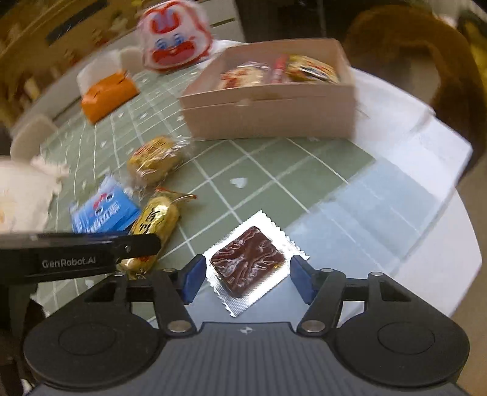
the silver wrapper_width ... 0.07m
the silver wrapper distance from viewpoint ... 0.16m
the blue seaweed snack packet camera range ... 0.23m
